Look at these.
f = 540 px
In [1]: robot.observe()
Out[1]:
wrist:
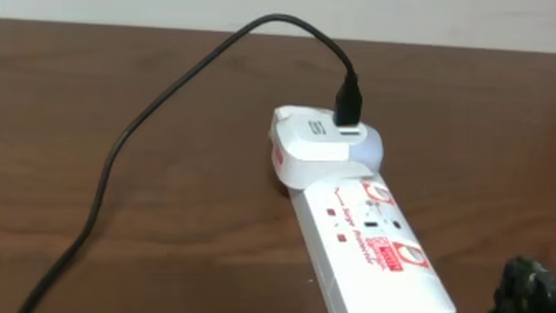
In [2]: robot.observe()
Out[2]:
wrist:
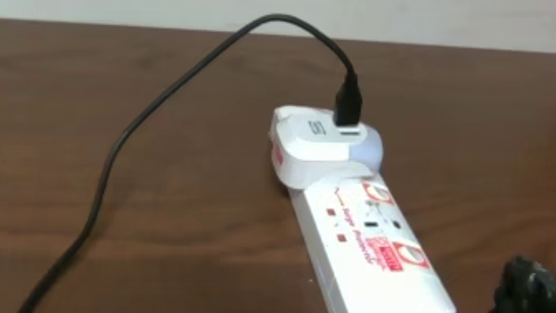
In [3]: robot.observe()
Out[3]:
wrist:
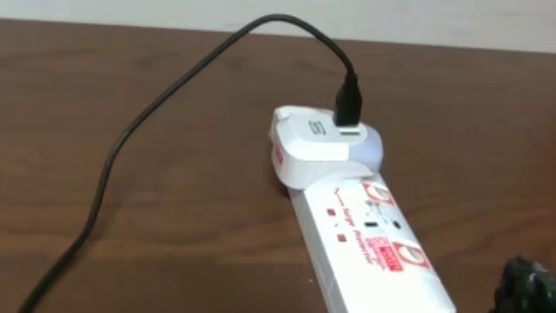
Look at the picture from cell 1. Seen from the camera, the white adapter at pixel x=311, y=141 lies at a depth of 13.7 inches.
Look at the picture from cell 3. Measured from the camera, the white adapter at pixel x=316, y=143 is 13.7 inches away.
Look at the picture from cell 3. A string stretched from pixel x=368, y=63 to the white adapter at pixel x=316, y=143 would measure 10.8 inches.
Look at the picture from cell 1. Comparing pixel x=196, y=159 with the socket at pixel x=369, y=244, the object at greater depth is pixel x=196, y=159.
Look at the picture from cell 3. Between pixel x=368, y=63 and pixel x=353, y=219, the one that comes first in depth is pixel x=353, y=219.
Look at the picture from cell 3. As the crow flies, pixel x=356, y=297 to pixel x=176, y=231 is 4.7 inches.
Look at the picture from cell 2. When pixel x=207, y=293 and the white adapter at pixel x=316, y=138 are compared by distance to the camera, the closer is pixel x=207, y=293.
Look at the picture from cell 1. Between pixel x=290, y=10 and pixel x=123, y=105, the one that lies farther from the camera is pixel x=290, y=10.
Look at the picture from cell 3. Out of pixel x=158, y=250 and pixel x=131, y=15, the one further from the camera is pixel x=131, y=15.
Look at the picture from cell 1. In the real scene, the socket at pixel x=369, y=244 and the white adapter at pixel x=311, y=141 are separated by 2.9 inches, point to point.
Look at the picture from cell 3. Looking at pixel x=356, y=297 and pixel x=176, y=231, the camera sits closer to pixel x=356, y=297.
